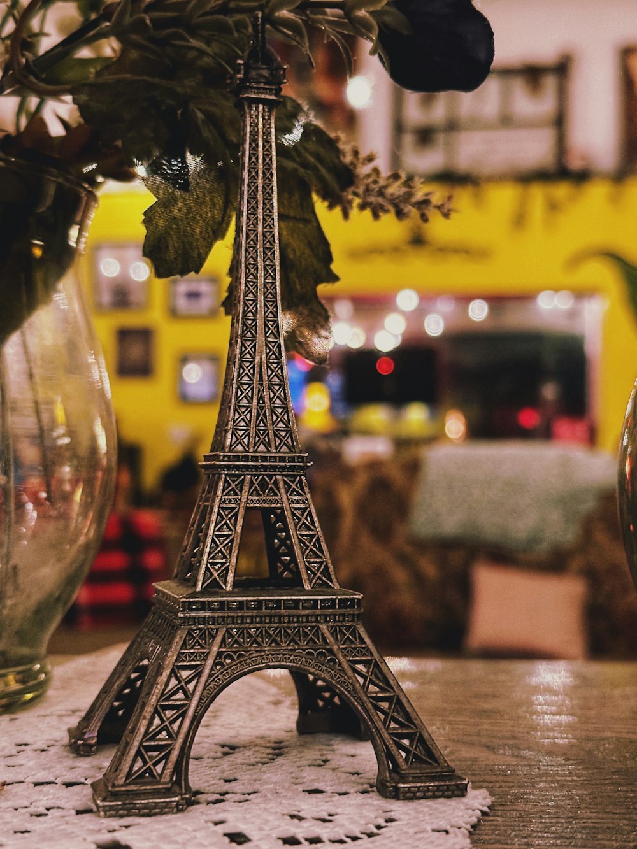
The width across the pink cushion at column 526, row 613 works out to 410 mm.
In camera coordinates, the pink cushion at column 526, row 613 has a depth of 4804 mm.
